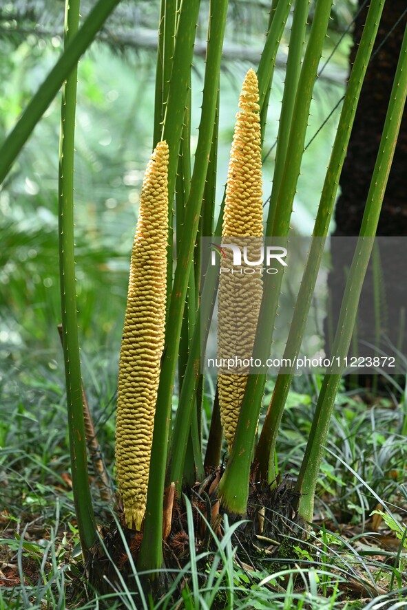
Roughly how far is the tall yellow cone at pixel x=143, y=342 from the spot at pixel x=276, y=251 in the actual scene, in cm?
about 20.0 centimetres

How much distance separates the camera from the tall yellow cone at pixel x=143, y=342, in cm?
about 117.3 centimetres

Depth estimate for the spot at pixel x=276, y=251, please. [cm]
about 123.5 centimetres

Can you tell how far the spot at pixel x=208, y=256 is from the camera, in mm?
about 1298 millimetres

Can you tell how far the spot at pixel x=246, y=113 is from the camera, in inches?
about 47.1 inches

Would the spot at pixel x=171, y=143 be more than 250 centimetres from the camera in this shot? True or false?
false

